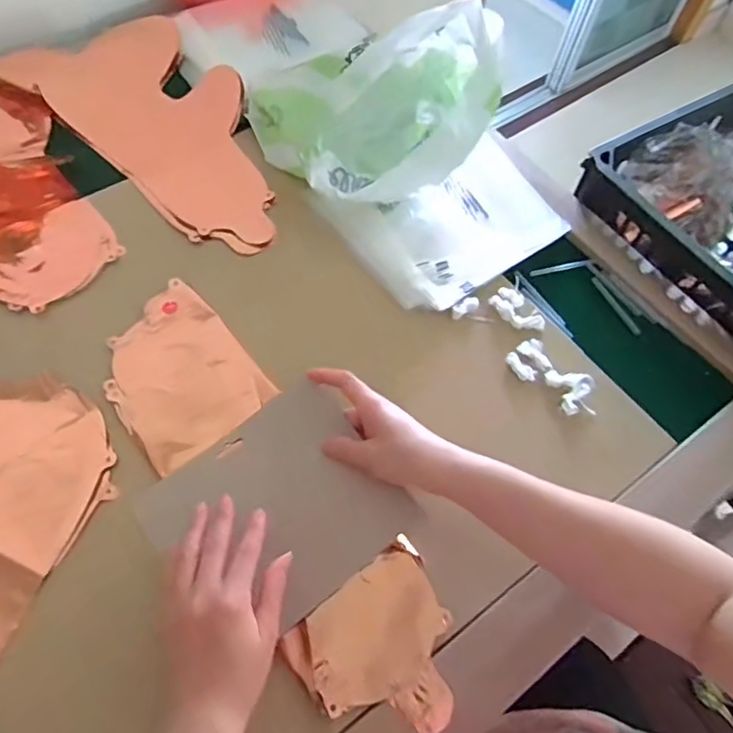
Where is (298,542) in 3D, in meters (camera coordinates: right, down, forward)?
(-0.057, 0.147, 0.482)

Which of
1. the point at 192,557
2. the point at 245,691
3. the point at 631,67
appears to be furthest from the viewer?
the point at 631,67

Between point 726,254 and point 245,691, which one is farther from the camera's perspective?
point 726,254

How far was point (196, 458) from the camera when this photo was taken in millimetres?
507

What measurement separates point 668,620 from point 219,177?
62.0 cm

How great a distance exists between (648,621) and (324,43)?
767 millimetres

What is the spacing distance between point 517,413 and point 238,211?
0.379 metres

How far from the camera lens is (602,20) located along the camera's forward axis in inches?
85.88

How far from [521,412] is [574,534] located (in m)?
0.152

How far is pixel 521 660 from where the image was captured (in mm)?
668

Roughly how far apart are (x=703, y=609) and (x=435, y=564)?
18.8 centimetres

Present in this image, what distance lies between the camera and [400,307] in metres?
0.601

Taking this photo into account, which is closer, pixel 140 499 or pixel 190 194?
pixel 140 499

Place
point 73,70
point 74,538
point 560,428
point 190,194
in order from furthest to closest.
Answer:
1. point 73,70
2. point 190,194
3. point 560,428
4. point 74,538

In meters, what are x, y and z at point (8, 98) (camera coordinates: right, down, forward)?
(-0.466, -0.350, 0.720)

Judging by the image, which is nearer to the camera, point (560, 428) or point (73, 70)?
point (560, 428)

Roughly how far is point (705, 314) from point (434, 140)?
1.147ft

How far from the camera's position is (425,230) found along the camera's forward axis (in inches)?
25.99

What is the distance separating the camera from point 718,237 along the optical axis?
88.3cm

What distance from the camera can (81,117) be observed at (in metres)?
0.721

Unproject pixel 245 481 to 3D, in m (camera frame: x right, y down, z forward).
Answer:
(-0.106, 0.100, 0.496)

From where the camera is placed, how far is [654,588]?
40.8cm

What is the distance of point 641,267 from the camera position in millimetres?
677
